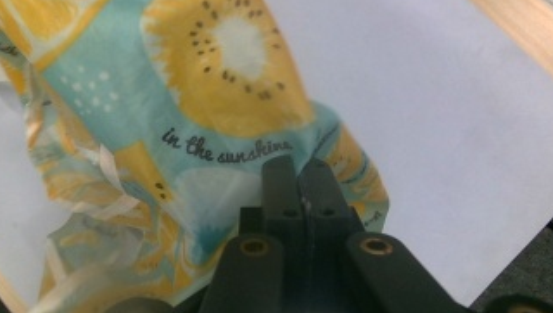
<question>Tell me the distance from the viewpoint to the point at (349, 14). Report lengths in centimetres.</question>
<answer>The point at (349, 14) sits about 37.1 cm away.</answer>
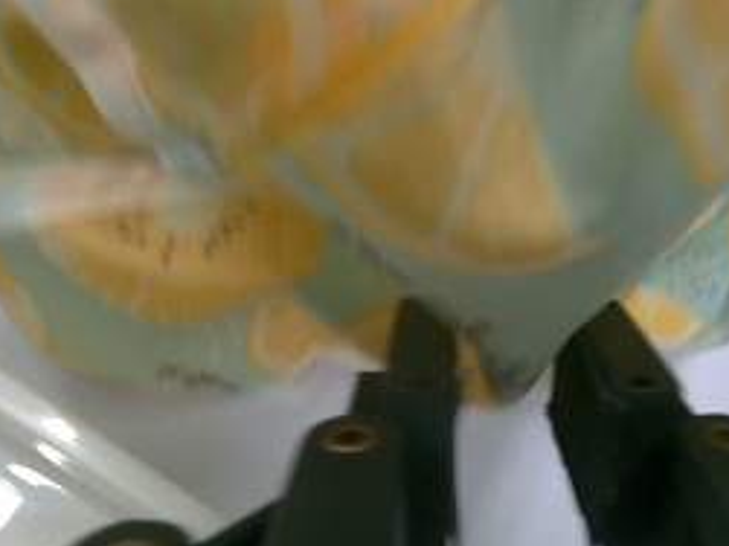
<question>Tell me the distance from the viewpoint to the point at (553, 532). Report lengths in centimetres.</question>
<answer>The point at (553, 532) sits about 14.6 cm away.</answer>
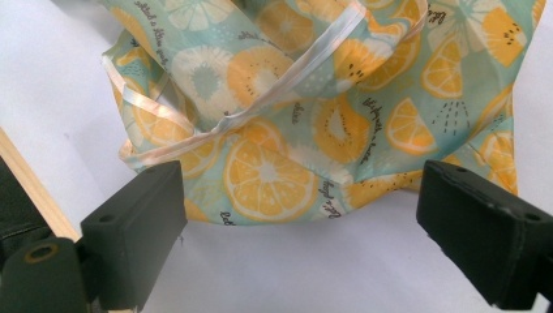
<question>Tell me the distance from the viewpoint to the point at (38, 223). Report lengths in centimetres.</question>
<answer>The point at (38, 223) sits about 34.2 cm away.</answer>
